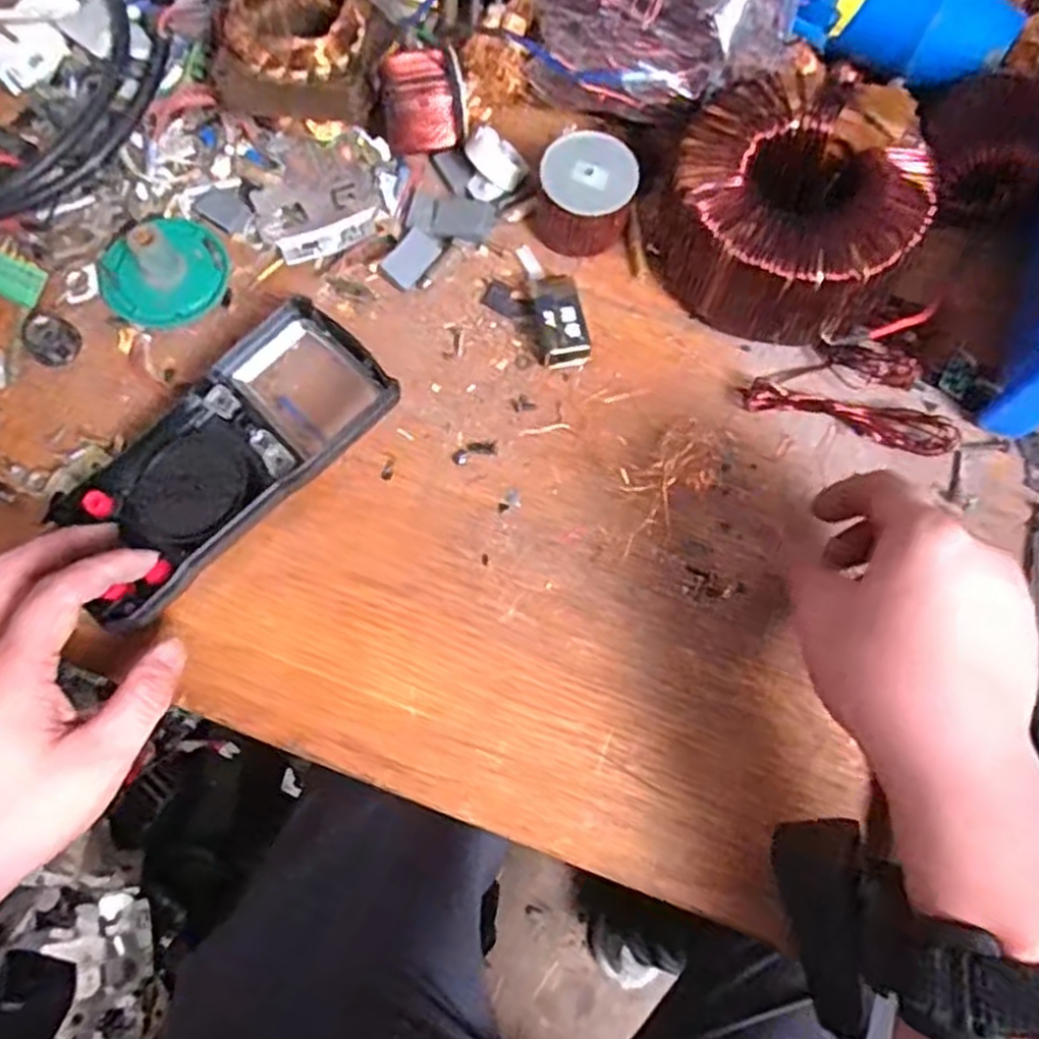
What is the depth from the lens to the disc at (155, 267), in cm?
42.9
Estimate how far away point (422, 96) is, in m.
0.43
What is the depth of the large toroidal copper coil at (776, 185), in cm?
41.9
